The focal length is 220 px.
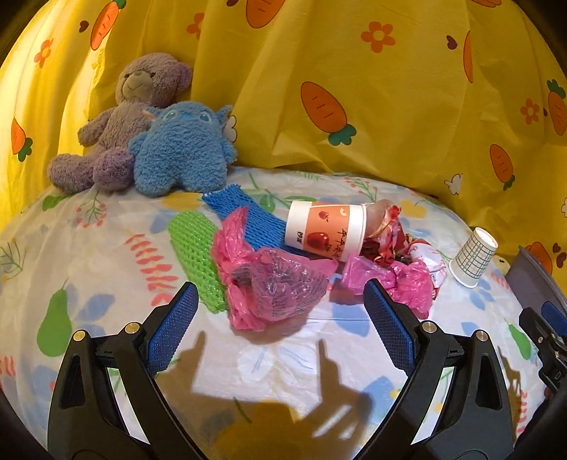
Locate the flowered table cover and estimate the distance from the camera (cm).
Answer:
[106, 248], 20.2 cm

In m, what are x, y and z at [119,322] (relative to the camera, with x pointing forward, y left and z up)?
(0.137, 0.142, -0.087)

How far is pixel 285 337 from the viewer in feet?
0.537

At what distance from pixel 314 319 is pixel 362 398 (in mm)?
87

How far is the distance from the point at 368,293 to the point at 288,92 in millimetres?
345

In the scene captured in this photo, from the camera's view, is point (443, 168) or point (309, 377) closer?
point (309, 377)

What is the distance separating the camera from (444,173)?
0.365 metres

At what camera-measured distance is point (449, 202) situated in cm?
42.6

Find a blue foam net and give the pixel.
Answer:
(264,226)

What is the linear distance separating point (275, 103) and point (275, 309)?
326 mm

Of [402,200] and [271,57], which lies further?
[402,200]

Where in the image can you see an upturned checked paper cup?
(473,257)

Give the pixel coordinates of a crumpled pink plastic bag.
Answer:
(276, 287)

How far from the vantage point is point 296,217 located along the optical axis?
0.707ft

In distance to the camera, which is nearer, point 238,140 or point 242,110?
point 242,110

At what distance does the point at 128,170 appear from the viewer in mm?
286

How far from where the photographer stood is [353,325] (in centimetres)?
18.0

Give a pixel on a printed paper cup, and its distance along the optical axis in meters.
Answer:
(324, 232), 0.206 meters

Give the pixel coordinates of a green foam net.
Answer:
(195, 255)

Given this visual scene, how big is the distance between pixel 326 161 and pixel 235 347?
1.432ft

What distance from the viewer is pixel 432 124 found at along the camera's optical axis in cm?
32.0

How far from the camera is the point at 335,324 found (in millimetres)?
179

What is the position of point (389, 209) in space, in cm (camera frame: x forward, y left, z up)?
(20.0, -11.1, 1.6)
